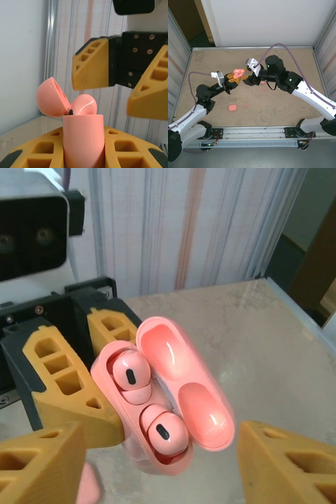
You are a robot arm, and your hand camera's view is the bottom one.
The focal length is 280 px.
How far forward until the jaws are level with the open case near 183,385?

About 2.2 cm.

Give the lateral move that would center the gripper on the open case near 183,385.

0.8 cm right.

